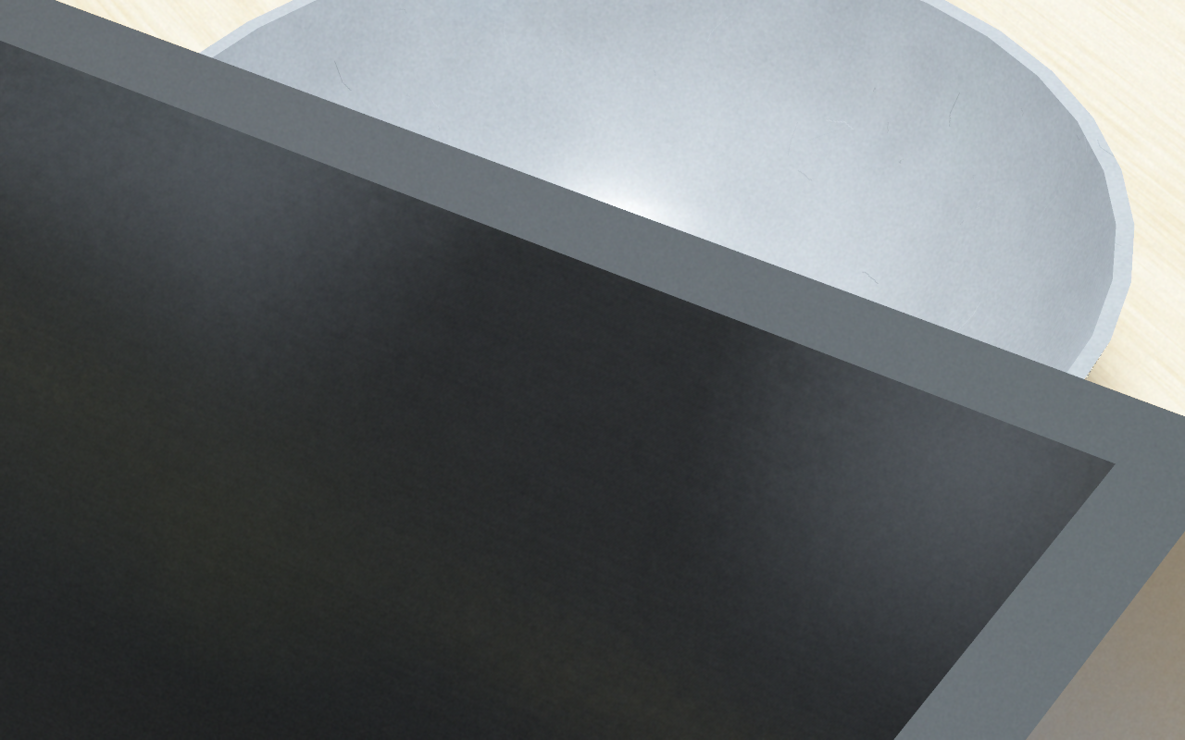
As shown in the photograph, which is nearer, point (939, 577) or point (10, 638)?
point (939, 577)

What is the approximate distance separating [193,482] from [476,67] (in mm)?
221

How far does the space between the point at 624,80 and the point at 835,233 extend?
51 mm

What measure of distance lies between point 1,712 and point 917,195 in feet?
0.677

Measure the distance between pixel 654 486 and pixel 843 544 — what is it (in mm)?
24

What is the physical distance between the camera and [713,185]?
607 mm

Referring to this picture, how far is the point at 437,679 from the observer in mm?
394

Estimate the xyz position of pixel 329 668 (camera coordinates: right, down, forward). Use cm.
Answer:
(-3.3, 3.7, 40.6)

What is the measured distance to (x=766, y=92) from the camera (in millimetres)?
605

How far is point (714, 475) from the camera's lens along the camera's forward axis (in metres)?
0.344

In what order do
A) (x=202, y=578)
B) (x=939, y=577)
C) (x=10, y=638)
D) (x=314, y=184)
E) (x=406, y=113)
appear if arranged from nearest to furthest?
1. (x=939, y=577)
2. (x=314, y=184)
3. (x=202, y=578)
4. (x=10, y=638)
5. (x=406, y=113)

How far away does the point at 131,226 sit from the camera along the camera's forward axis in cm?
37.8

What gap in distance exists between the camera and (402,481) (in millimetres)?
376

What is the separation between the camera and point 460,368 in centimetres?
35.8

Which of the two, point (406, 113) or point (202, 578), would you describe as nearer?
point (202, 578)

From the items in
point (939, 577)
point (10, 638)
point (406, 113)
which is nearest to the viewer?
point (939, 577)

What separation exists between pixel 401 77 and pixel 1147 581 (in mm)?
327

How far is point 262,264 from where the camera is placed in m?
0.368

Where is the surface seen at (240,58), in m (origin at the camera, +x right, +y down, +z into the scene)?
(-0.063, -0.056, 0.585)

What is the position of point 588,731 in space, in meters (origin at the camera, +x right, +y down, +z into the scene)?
(0.000, 0.042, 0.382)

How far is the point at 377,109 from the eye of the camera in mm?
602

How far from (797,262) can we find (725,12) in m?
0.049

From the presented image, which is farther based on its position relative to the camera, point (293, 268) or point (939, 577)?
point (293, 268)
